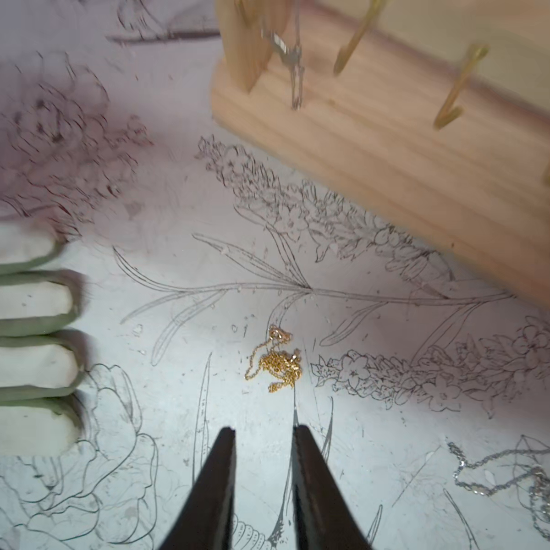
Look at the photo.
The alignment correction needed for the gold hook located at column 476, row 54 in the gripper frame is 7.8 cm to the right and 10.3 cm up.
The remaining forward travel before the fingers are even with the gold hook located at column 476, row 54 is 7.3 cm.
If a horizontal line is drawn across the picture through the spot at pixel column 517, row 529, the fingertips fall above it.
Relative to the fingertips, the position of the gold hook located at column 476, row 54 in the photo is higher.
